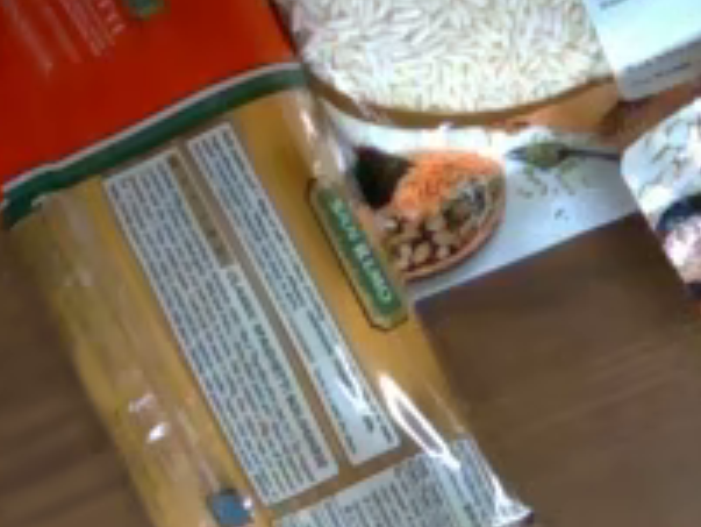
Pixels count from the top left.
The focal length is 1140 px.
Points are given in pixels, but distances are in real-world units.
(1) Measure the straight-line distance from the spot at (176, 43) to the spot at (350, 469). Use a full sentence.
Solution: The direct distance between the spot at (176, 43) and the spot at (350, 469) works out to 9.1cm.
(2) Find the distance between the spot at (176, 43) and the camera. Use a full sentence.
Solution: Seen from the camera, the spot at (176, 43) lies at a depth of 22.7cm.
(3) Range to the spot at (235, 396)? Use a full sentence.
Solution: The spot at (235, 396) has a depth from the camera of 24.0cm.
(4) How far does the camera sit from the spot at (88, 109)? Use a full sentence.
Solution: The spot at (88, 109) has a depth from the camera of 23.6cm.
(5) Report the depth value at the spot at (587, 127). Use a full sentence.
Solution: The spot at (587, 127) lies at roughly 24.5cm from the camera.
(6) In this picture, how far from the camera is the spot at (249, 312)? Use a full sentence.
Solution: The z-distance from the camera to the spot at (249, 312) is 23.6cm.
